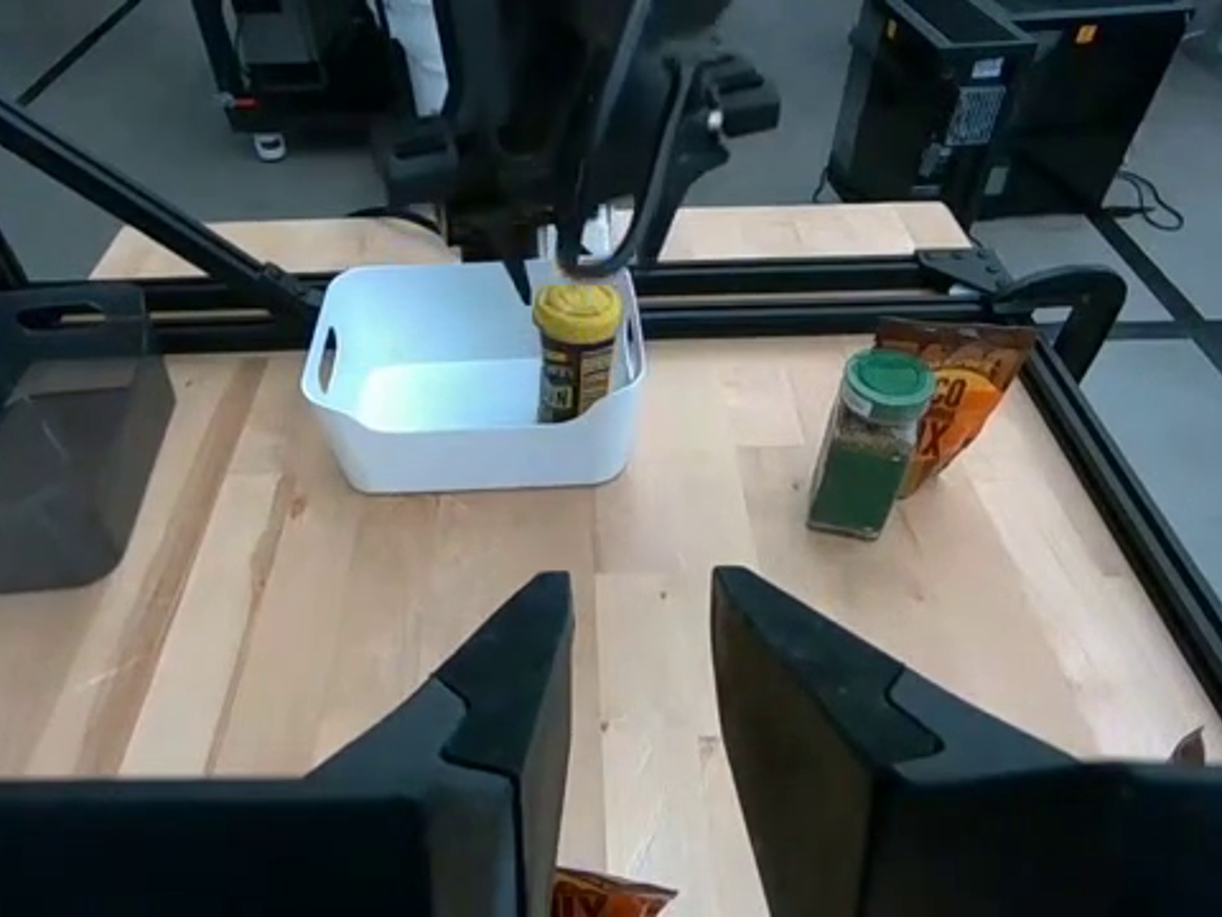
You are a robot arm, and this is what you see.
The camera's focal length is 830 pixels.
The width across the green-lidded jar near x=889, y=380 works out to 0.04 meters.
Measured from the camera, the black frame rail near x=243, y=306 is 0.63 meters away.
